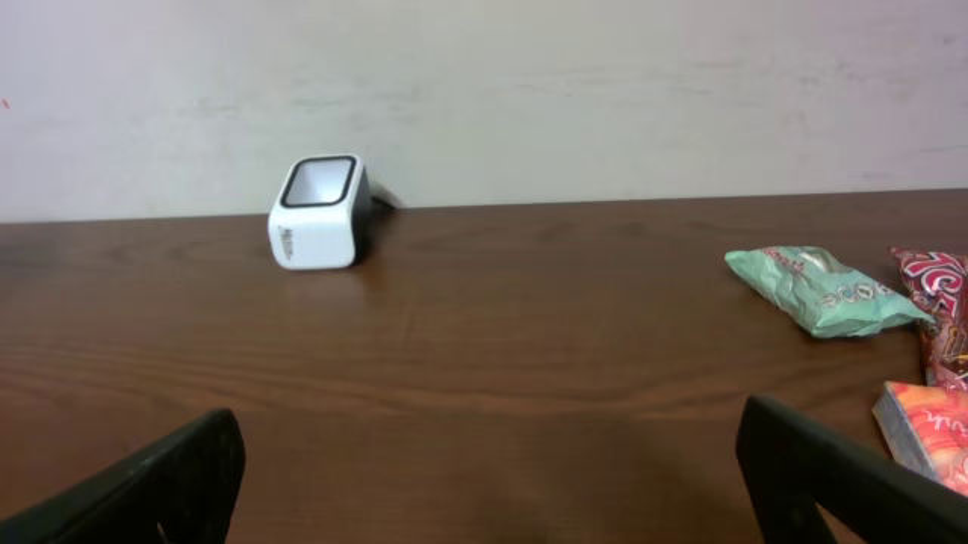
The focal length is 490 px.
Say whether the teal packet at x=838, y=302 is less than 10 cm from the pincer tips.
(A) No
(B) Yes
(A) No

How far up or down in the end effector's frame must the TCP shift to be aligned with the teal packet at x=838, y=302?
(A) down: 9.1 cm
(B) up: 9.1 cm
(A) down: 9.1 cm

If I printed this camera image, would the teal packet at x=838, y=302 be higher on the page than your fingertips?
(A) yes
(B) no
(A) yes

